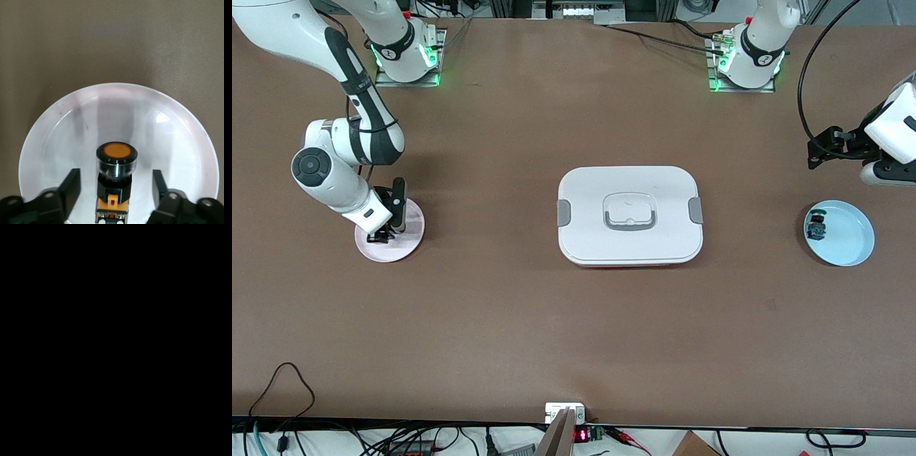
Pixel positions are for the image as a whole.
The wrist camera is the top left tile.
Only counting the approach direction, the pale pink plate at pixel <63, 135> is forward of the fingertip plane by 14 mm.
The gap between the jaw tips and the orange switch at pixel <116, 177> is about 25 mm.
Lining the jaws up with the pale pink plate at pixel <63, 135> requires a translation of 53 mm to the left and 36 mm up.
